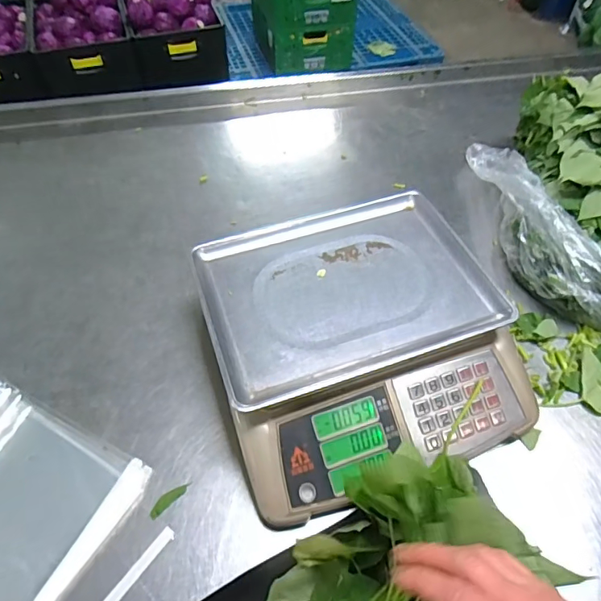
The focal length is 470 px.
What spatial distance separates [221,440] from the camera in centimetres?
55.9

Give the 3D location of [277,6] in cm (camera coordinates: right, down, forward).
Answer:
(-10.0, -127.8, 203.0)

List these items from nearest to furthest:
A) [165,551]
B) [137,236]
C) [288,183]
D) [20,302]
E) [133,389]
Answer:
[165,551] → [133,389] → [20,302] → [137,236] → [288,183]

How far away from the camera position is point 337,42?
210.6 centimetres

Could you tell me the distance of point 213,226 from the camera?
2.550 feet

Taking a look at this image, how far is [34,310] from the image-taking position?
2.222 feet

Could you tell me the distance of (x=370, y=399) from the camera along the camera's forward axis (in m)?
0.52

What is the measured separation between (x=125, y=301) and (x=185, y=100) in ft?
1.73

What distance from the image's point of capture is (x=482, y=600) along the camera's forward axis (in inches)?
10.03

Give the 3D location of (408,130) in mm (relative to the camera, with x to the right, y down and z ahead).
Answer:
(215, -339, 934)

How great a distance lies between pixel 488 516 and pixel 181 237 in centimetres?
58.6

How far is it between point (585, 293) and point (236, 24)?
255.0 centimetres

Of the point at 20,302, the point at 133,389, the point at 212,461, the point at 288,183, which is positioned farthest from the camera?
the point at 288,183

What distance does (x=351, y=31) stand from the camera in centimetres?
207.2

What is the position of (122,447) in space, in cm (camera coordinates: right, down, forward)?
(-21.0, 17.4, 55.3)

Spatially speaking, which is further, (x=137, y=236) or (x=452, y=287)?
(x=137, y=236)

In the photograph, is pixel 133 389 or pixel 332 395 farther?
pixel 133 389

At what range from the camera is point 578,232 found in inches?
24.58

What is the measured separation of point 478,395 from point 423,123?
630mm

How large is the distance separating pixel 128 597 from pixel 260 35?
263.3cm

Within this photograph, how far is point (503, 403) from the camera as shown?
1.771 feet

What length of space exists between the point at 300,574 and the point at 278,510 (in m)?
0.06

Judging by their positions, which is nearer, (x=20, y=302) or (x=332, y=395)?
(x=332, y=395)
